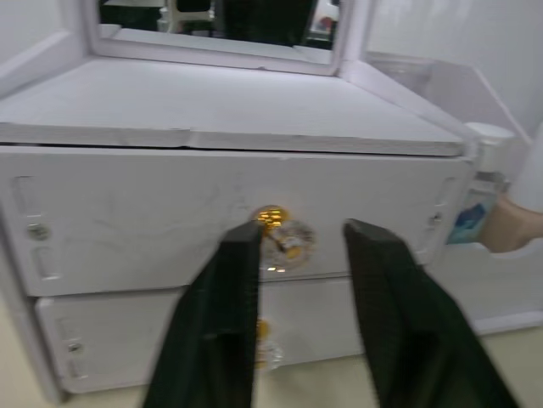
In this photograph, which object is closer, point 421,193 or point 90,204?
point 90,204

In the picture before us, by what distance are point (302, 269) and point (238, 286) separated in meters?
0.057

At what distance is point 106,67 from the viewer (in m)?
0.167

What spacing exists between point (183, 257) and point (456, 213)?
0.337 feet

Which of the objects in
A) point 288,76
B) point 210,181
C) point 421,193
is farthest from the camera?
point 288,76

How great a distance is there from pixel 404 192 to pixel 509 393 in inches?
2.85

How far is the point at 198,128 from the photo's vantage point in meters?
0.098

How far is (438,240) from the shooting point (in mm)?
133

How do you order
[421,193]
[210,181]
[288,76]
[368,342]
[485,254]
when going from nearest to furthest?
[368,342]
[210,181]
[421,193]
[485,254]
[288,76]

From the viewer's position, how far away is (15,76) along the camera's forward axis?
0.112 meters

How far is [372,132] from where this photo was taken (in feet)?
0.388

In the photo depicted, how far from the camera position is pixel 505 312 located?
0.185m

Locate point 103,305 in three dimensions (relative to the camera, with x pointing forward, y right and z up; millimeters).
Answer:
(112, -57, -35)

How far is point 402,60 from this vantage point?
28.5 centimetres

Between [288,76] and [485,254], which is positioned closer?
[485,254]

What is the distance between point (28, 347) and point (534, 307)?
0.819 feet

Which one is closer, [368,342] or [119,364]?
[368,342]

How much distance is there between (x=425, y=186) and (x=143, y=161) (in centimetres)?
9.4

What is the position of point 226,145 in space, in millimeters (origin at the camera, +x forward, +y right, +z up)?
(99, -13, 17)

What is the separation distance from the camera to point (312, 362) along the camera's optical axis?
17.0 cm

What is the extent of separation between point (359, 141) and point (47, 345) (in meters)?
0.132

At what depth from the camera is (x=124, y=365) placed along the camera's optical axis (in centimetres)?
13.0

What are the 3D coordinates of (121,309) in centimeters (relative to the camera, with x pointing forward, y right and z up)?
(11.5, -5.2, -3.7)
